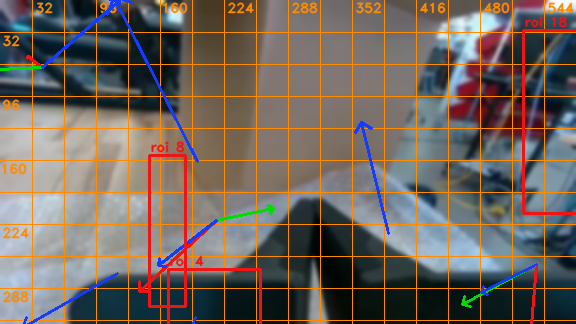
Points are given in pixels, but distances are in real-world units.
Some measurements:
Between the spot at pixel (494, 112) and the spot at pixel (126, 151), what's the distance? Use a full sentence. Measured in 3D, the distance from the spot at pixel (494, 112) to the spot at pixel (126, 151) is 2.97 m.
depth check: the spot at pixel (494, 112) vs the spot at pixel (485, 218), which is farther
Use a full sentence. Between the spot at pixel (494, 112) and the spot at pixel (485, 218), the object deeper in the scene is the spot at pixel (494, 112).
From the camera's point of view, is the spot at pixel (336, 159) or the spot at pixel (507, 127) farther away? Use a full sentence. When the spot at pixel (507, 127) and the spot at pixel (336, 159) are compared by camera distance, the farther is the spot at pixel (507, 127).
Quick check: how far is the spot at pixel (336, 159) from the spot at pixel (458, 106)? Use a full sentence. The actual distance between the spot at pixel (336, 159) and the spot at pixel (458, 106) is close to 3.93 m.
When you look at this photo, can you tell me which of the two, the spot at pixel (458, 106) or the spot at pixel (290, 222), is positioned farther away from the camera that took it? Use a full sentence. Looking at the spot at pixel (458, 106) and the spot at pixel (290, 222), the one further back is the spot at pixel (458, 106).
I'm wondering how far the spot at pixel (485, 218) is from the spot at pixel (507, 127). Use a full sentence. The spot at pixel (485, 218) lies at a distance from the spot at pixel (507, 127) of about 1.20 m.
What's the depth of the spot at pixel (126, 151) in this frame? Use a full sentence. Relative to the camera, the spot at pixel (126, 151) sits at a depth of 0.44 m.
